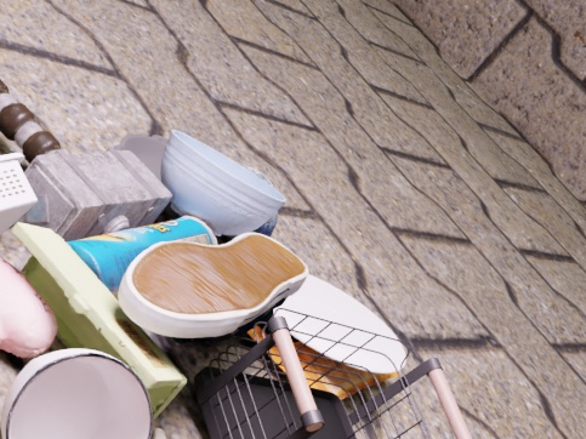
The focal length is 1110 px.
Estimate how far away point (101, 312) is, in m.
0.94
